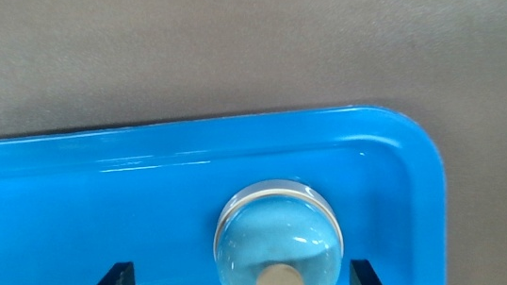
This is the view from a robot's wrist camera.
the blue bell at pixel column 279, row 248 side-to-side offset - 16 mm to the right
